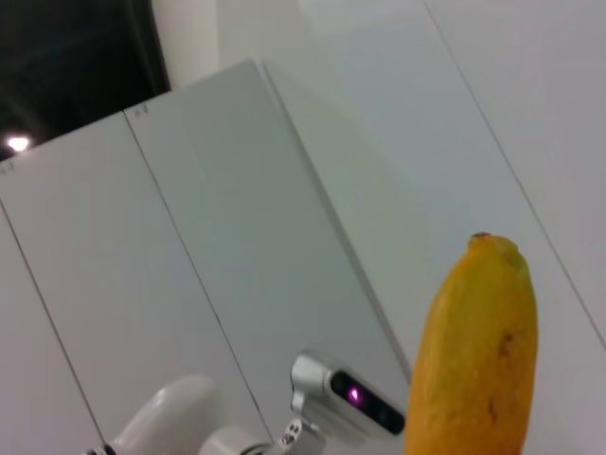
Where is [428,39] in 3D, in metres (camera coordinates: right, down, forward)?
(0.130, -0.208, 0.632)

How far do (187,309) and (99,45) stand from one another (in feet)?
7.823

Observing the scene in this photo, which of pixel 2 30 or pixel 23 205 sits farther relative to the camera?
pixel 2 30

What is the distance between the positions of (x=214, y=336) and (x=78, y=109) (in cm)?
240.7

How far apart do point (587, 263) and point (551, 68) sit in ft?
0.624

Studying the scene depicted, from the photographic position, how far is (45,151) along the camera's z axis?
133.0 centimetres

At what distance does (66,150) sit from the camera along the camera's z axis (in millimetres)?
1329

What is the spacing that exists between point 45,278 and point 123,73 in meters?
2.201

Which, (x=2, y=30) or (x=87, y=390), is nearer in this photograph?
(x=87, y=390)

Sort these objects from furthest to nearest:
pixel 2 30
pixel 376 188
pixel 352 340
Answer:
pixel 2 30 → pixel 352 340 → pixel 376 188

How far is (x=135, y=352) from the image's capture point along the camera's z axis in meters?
1.293

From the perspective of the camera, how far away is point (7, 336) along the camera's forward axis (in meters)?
1.294

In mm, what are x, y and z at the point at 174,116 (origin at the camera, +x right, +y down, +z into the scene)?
(-312, -262, 1331)

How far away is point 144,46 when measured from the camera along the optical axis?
276.9 centimetres

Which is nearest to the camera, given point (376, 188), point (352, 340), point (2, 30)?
point (376, 188)

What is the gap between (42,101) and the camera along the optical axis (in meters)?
3.220

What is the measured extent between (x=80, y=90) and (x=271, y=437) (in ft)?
8.528

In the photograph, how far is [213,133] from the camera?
1.326 metres

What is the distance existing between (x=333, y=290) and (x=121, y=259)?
0.487 meters

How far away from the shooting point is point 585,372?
0.631 meters

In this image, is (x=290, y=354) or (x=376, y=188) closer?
(x=376, y=188)

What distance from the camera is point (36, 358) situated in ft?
4.239

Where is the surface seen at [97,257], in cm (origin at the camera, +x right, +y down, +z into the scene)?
(-48.3, 6.4, 131.1)
